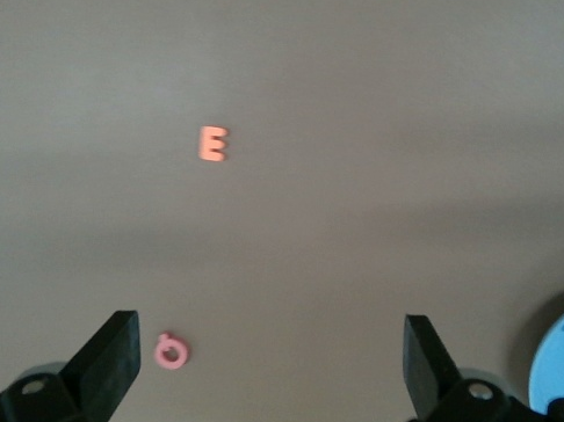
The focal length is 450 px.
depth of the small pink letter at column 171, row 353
Approx. 45.9 centimetres
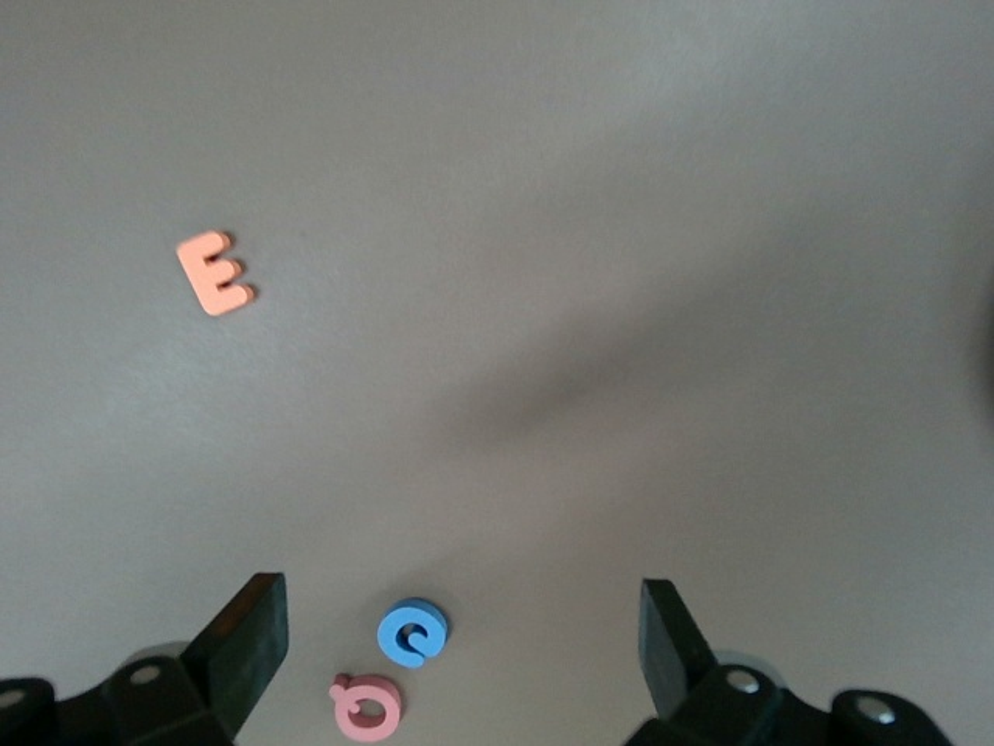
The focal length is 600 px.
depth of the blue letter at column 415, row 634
Approx. 28.8 centimetres
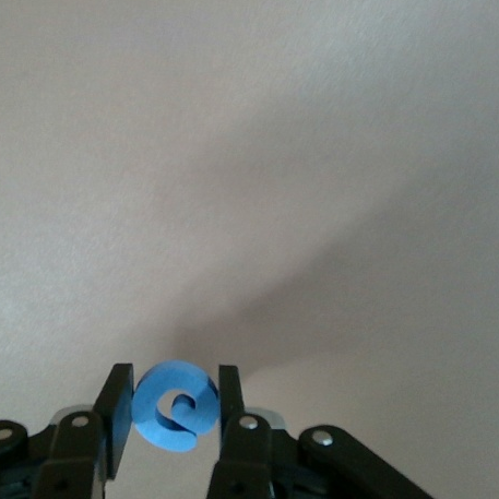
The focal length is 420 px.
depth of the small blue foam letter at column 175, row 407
Approx. 15.4 centimetres
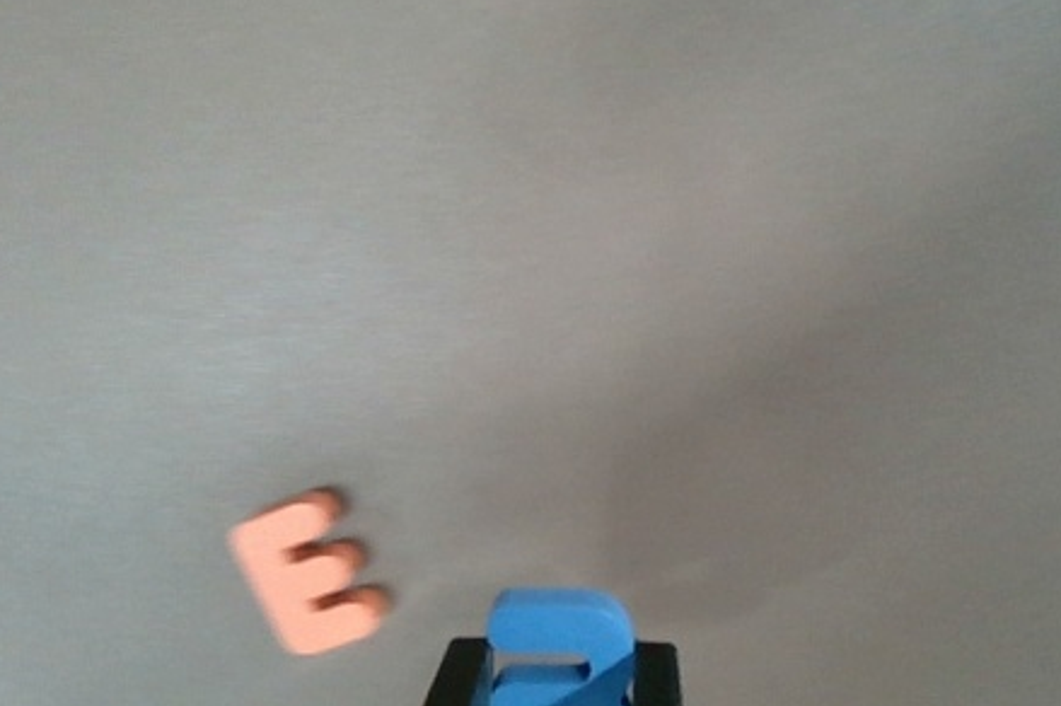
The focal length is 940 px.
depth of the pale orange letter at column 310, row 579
Approx. 19.3 centimetres
